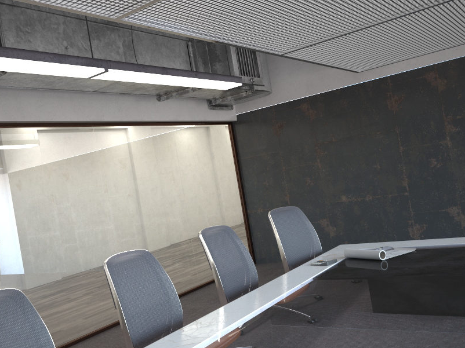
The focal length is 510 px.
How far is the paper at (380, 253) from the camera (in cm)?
388.3
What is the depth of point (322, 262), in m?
3.859
